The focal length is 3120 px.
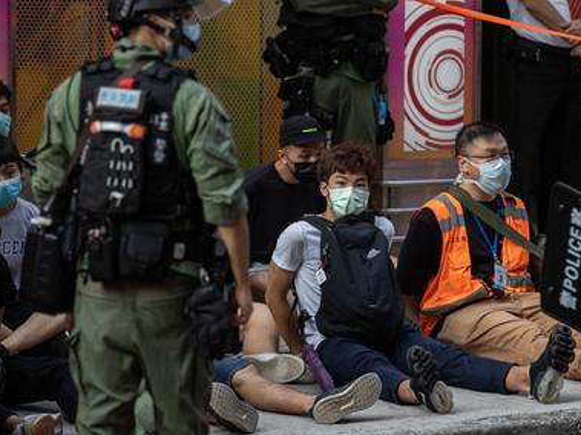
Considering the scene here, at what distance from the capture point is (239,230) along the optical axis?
987 cm

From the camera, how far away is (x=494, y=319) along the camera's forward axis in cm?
1546

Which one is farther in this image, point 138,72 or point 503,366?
point 503,366

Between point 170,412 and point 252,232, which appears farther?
point 252,232

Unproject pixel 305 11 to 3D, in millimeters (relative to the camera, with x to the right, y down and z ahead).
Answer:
(86, -1154, 17483)

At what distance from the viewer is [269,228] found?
16.2 m

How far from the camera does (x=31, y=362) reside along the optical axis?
1380 centimetres

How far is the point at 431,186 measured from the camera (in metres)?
19.5

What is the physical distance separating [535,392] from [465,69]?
5.64 metres

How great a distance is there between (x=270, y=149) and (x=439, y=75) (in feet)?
3.84

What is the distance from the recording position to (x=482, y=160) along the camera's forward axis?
1558cm

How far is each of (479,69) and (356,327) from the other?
219 inches

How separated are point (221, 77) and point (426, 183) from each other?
148 centimetres

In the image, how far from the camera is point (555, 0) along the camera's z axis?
64.6 feet

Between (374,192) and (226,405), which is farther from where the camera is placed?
(374,192)

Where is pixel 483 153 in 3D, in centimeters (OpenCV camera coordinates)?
(96, -32, 1558)

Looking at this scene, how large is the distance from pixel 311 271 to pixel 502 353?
1217 mm

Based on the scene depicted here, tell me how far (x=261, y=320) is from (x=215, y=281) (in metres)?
5.18

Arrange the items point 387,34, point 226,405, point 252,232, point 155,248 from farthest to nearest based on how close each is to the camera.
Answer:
1. point 387,34
2. point 252,232
3. point 226,405
4. point 155,248

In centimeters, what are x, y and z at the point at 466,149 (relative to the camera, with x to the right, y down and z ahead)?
(88, -34, 1563)

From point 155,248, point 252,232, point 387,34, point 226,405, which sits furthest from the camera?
point 387,34

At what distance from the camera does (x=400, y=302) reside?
583 inches

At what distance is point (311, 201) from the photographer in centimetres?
1634
